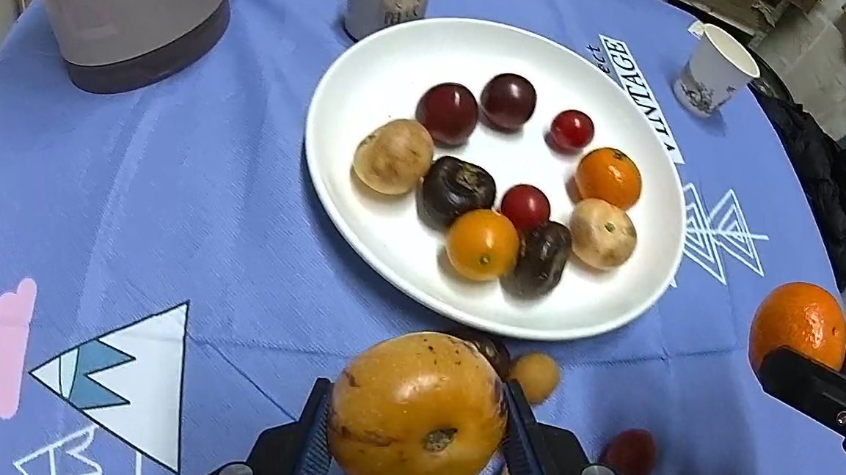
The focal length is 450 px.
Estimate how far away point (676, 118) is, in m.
0.371
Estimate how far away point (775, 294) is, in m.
0.133
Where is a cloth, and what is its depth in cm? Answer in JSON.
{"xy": [137, 264], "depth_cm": 22.4}
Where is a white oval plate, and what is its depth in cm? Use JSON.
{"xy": [378, 80], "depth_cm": 29.1}
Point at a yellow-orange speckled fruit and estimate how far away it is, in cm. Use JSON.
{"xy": [418, 420], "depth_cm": 9.3}
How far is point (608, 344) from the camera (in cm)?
25.6
